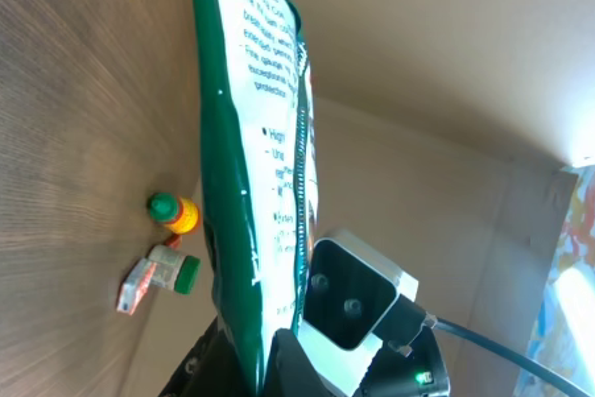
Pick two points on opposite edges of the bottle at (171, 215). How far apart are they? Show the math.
Real size ≈ 4.7 cm
Edge pixels: (166, 227), (181, 197)
Apparent size = √((181 − 166)² + (227 − 197)²) = 34 px
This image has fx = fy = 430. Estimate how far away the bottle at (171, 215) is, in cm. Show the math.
Distance from the camera = focal length × real size / apparent size = 430 × 4.7 / 34 = 59.4 cm
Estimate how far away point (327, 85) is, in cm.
83.5
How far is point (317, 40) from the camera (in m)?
0.684
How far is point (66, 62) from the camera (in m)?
0.283
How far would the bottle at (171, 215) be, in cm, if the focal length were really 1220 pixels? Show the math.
Distance from the camera = focal length × real size / apparent size = 1220 × 4.7 / 34 = 168.6 cm
